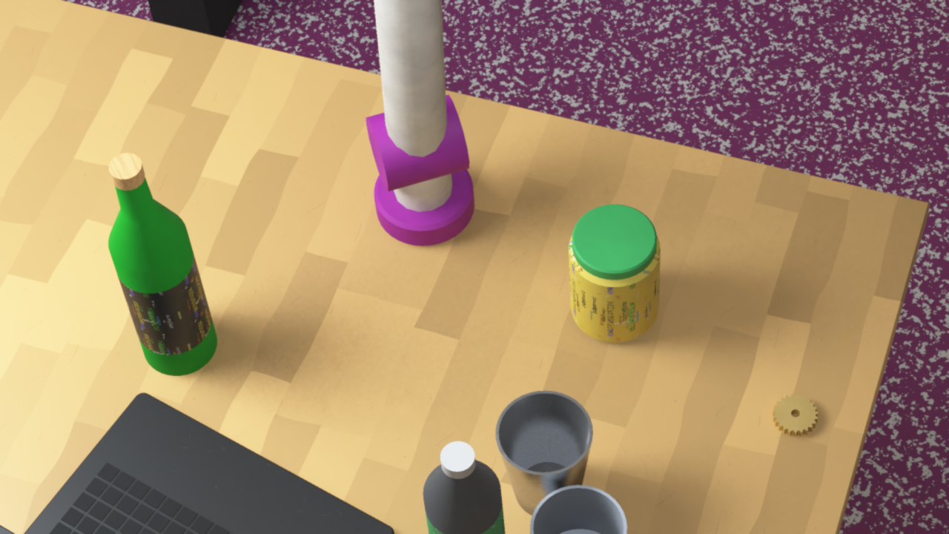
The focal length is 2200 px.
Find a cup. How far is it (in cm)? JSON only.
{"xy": [543, 444], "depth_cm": 211.7}
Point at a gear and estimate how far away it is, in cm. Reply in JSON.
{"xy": [792, 422], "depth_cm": 214.2}
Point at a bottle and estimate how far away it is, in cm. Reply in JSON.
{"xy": [463, 495], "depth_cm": 192.5}
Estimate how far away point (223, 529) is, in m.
2.105
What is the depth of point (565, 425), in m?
2.085
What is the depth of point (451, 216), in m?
2.273
